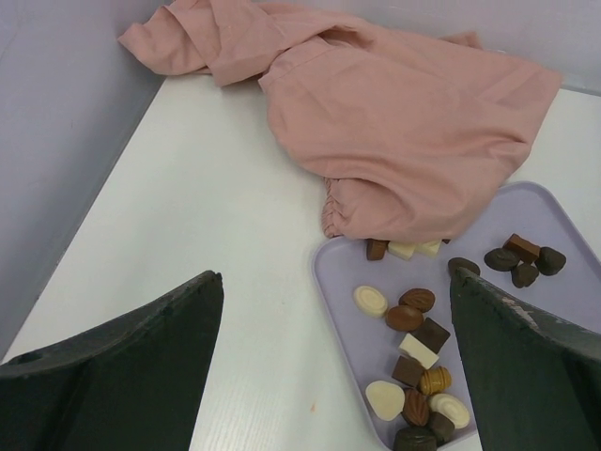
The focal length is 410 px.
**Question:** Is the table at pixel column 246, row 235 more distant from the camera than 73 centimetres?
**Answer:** No.

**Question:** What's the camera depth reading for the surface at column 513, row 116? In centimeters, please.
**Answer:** 47.2 centimetres.

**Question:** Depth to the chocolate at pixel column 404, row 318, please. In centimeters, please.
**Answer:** 38.0 centimetres.

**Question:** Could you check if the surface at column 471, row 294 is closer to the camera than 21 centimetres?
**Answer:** Yes.

